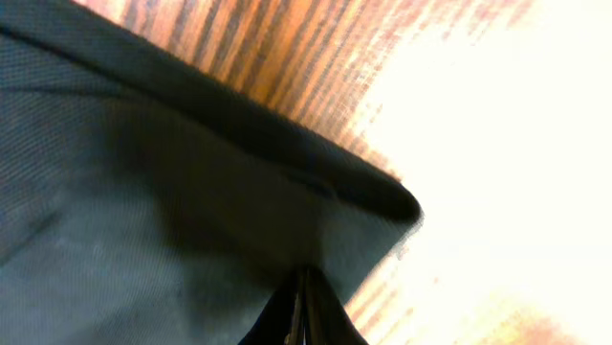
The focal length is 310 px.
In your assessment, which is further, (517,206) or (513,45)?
(517,206)

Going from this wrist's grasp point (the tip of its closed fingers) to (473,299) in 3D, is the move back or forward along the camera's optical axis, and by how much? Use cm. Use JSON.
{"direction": "forward", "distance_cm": 2.1}

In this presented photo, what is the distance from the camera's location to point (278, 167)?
0.276ft

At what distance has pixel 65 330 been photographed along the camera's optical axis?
10.8 centimetres

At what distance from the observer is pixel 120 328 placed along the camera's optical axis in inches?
4.34

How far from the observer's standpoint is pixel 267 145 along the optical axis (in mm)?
81

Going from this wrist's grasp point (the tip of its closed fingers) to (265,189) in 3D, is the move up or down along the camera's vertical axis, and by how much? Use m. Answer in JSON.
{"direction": "up", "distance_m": 0.030}

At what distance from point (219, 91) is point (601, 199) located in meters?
0.117

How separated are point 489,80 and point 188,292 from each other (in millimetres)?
109

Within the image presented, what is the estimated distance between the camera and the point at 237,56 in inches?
2.82

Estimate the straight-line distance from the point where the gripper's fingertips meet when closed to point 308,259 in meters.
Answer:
0.008

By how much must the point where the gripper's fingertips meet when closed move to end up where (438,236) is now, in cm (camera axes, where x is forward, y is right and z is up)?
(0.5, 4.4, 1.4)

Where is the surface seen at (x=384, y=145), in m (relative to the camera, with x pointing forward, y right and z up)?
(0.084, 0.022, 0.007)

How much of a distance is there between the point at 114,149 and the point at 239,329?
0.242 feet

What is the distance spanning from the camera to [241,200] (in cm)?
8.6

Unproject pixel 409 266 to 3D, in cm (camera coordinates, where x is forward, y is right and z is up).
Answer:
(10.7, 3.7, -3.3)

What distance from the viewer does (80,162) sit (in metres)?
0.080

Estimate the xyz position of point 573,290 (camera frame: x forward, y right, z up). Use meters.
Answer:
(0.115, 0.101, -0.045)

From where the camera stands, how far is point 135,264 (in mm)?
96

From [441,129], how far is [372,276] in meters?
0.056

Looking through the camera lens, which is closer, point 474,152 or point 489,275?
point 474,152

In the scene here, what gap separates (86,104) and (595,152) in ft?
0.446

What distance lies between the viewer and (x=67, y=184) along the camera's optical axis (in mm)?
82

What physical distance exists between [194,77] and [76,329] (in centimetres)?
10.2
